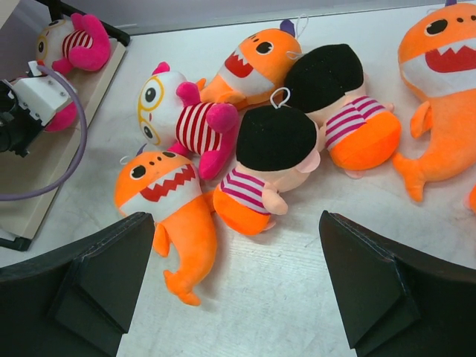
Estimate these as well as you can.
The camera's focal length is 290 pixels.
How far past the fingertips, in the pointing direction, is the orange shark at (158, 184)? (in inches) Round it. 6 in
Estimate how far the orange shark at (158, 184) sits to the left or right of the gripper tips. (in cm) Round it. Left: 10 cm
